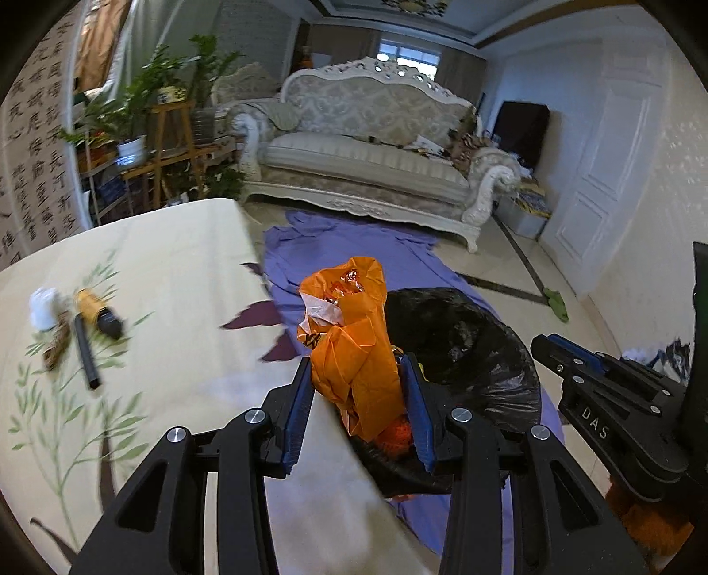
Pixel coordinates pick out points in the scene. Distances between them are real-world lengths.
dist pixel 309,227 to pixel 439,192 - 2.6 feet
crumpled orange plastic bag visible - YES
